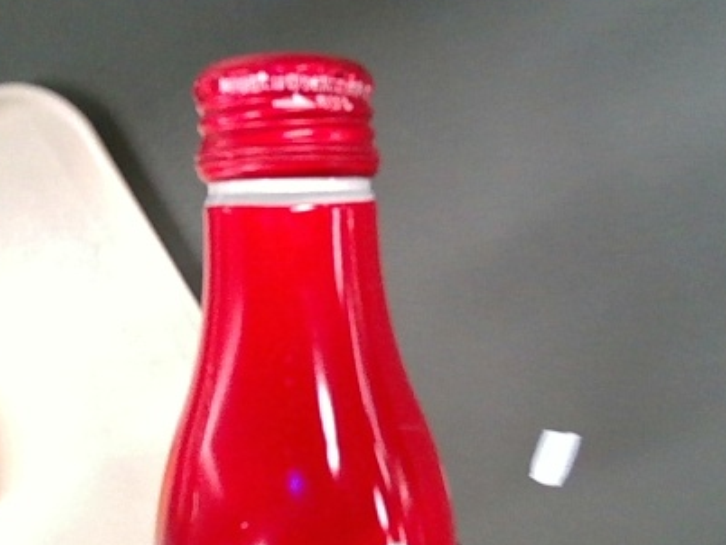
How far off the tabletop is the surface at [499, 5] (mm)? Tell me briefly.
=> Its height is 0 mm.
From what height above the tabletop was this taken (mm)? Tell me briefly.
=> The camera is at 323 mm.
